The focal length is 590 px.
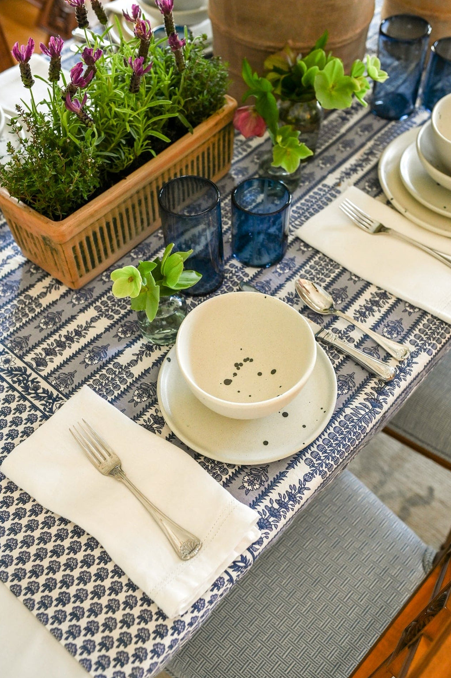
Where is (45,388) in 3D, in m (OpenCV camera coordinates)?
(-0.24, 0.07, 0.80)

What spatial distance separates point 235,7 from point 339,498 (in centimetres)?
87

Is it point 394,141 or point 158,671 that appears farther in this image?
point 394,141

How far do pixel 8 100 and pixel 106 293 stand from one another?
509 mm

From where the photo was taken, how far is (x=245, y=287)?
878mm

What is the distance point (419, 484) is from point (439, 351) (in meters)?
0.83

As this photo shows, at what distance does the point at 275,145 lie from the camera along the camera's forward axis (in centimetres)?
97

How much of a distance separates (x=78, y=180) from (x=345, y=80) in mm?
465

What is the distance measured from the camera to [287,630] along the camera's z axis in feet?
2.81

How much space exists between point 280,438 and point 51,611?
1.04ft

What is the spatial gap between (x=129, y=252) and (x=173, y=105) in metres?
0.23

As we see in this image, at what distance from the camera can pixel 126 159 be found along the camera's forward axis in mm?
860

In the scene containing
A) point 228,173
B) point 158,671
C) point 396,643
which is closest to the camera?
point 158,671

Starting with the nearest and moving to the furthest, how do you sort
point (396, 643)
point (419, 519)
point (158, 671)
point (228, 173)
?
point (158, 671) < point (396, 643) < point (228, 173) < point (419, 519)

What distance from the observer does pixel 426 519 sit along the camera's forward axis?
4.90 ft

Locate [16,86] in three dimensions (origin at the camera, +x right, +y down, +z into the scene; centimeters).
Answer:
(-41, -49, 117)

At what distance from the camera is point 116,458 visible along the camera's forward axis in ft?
2.32

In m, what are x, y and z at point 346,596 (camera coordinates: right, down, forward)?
(0.18, 0.39, 0.90)

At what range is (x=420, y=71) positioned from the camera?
3.74 feet

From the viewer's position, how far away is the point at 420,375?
32.7 inches

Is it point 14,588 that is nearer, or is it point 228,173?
point 14,588

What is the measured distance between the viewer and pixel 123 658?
59 centimetres
